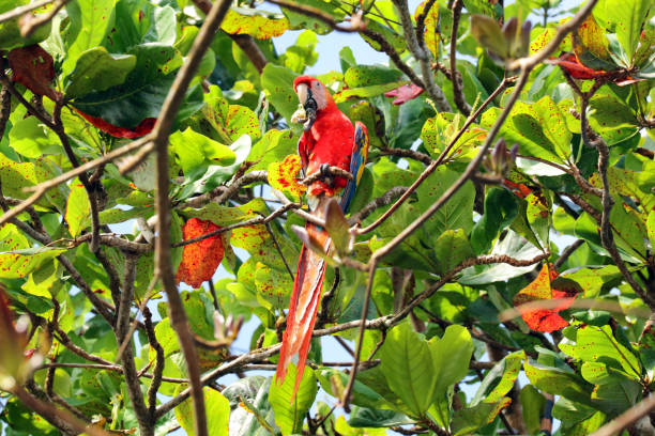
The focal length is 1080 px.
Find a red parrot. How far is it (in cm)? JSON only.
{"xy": [314, 159], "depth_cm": 317.8}
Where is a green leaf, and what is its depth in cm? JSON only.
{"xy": [140, 90], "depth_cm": 267.3}
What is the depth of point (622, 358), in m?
2.879
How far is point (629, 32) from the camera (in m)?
2.811
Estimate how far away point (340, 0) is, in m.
3.209
